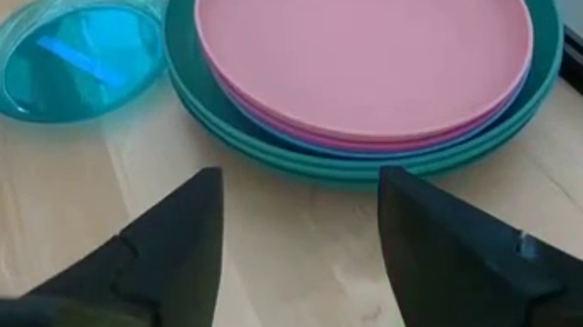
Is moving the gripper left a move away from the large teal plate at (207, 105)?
no
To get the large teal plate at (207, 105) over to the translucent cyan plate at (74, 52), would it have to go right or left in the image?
left
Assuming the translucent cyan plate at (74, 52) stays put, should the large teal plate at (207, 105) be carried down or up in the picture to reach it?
up
